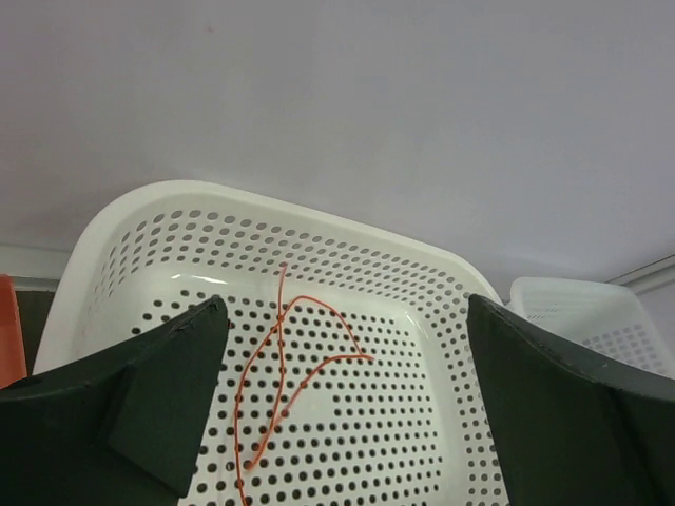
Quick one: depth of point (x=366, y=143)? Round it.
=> 10 inches.
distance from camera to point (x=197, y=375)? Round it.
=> 5 inches.
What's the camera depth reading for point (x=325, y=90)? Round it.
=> 8 inches.
